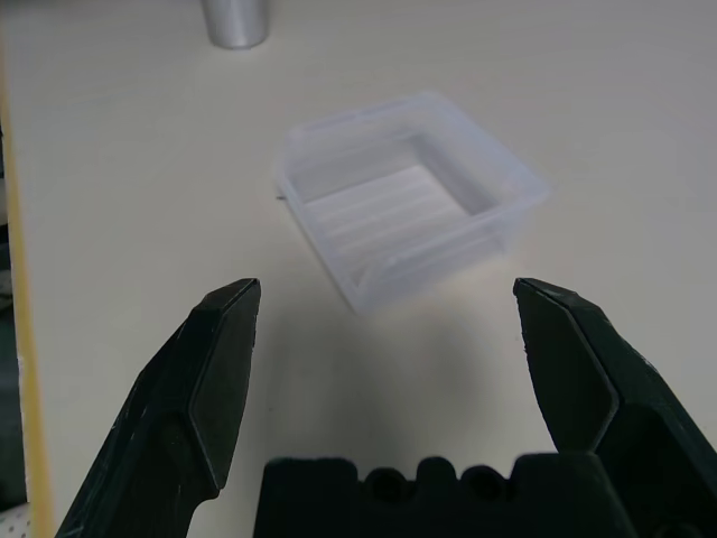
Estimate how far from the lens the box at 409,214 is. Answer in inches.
Looks like 9.1 in.
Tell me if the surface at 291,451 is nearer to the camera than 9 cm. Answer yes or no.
no
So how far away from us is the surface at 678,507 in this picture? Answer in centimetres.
6.8 cm, roughly.
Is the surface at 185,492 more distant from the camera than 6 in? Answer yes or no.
no
